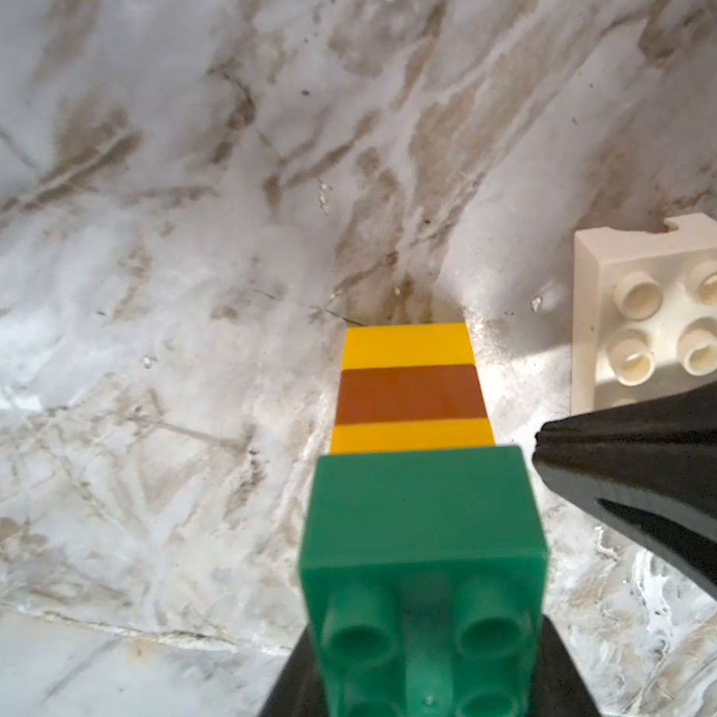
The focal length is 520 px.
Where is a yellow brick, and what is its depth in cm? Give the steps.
Location: (380, 346)
Opposite edges: (344, 349), (469, 343)
Size in the image = sqrt((469 - 344)**2 + (349 - 343)**2) = 125 px
Physical size ~ 3.0 cm
Distance = focal length * physical size / size in the image = 520 * 3.0 / 125 = 12.5 cm
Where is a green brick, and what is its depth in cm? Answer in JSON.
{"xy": [421, 547], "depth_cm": 6.8}
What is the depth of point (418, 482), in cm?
7.6
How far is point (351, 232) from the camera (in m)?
0.13
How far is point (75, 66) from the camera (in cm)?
10.6
